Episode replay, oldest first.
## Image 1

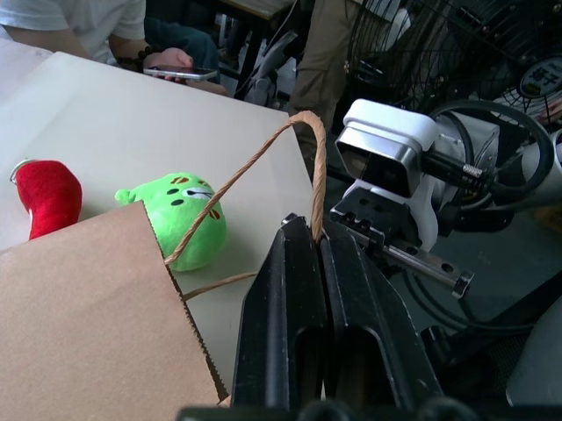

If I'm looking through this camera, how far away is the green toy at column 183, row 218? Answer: About 26.7cm from the camera.
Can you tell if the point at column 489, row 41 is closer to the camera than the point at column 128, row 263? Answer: no
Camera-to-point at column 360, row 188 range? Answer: 22.7cm.
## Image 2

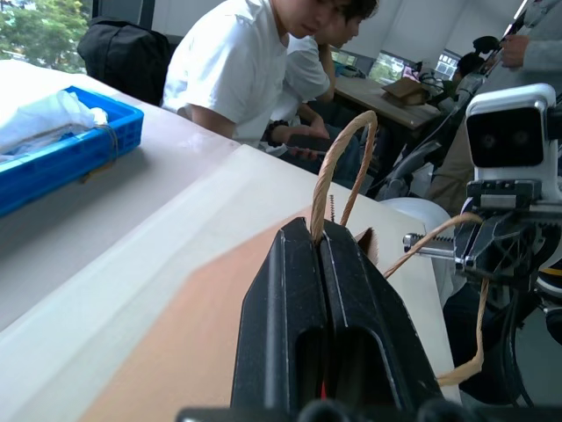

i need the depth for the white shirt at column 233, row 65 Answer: It's 75.8cm away.
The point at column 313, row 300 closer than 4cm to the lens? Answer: no
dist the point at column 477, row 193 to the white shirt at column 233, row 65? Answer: I'd say 67.2cm.
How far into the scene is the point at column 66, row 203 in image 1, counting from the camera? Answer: Looks like 26.3cm.
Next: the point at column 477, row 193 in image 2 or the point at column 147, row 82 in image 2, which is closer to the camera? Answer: The point at column 477, row 193 in image 2, it seems.
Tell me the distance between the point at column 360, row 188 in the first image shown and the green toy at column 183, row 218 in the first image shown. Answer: Close to 13.5cm.
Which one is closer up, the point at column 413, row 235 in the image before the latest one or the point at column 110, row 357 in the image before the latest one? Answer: Closer: the point at column 110, row 357 in the image before the latest one
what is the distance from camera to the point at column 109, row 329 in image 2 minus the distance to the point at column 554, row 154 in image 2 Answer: Roughly 8.9cm.
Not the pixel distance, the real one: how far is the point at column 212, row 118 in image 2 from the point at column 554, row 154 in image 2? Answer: roughly 69.6cm
